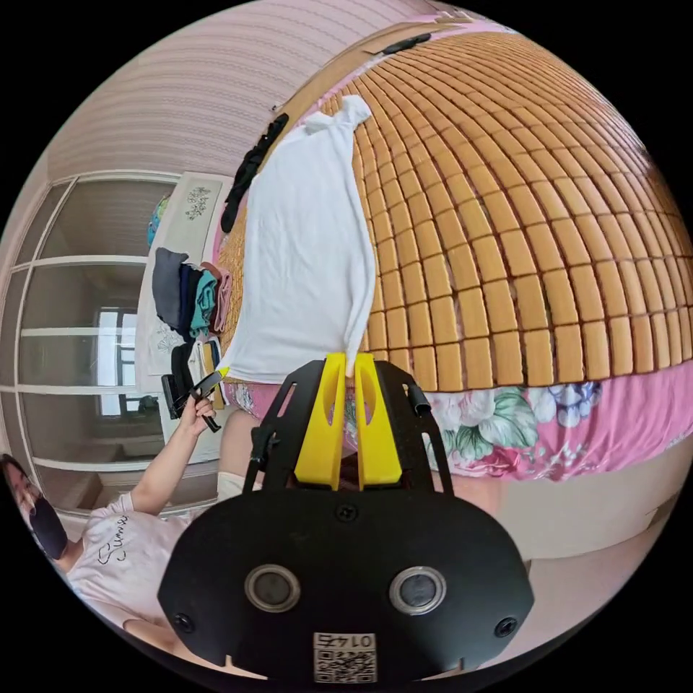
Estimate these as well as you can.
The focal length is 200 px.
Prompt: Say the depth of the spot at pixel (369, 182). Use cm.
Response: approximately 22.2 cm

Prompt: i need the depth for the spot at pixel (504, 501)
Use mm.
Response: approximately 142 mm

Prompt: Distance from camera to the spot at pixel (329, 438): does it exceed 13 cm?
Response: no

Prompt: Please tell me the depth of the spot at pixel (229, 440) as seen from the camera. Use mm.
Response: approximately 564 mm

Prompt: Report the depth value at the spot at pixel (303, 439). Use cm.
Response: approximately 7.0 cm

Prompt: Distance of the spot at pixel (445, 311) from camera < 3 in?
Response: no

